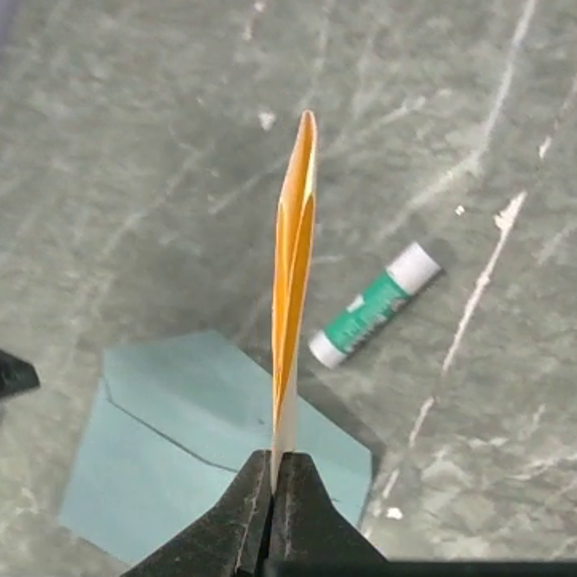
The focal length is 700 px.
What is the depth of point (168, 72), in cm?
49.8
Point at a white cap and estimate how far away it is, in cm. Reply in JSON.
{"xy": [328, 355], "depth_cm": 38.0}
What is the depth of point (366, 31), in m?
0.41
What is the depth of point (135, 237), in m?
0.49
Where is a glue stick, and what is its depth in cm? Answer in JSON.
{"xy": [413, 270], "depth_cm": 35.9}
